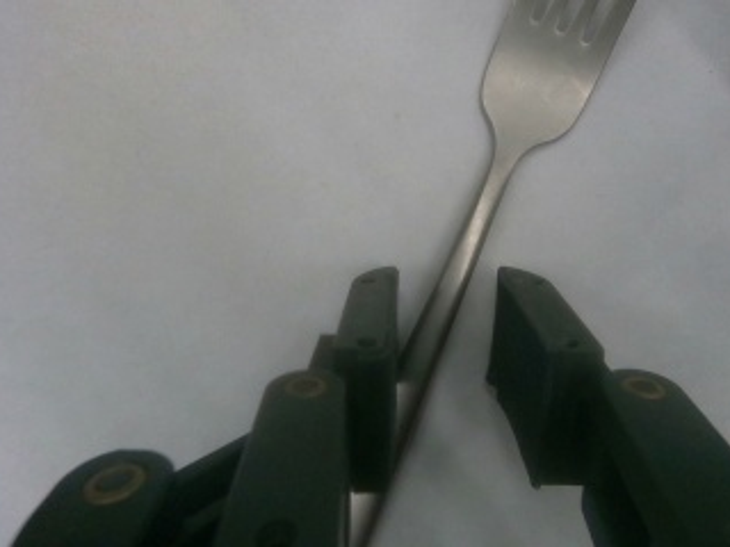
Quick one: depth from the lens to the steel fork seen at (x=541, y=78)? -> The camera is 10.8 cm from the steel fork seen at (x=541, y=78).
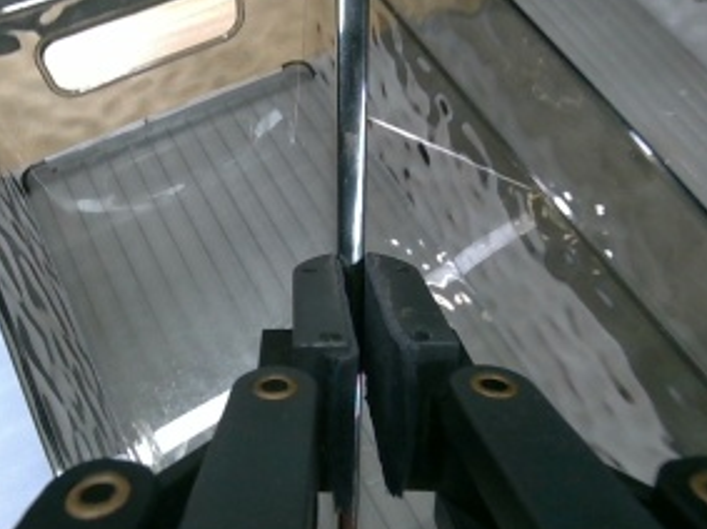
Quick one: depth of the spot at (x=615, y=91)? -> The camera is 29.1 cm from the spot at (x=615, y=91).
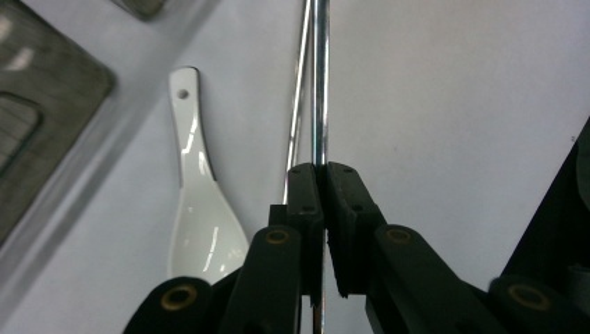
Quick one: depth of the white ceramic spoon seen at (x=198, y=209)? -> The camera is 16.9 cm from the white ceramic spoon seen at (x=198, y=209).
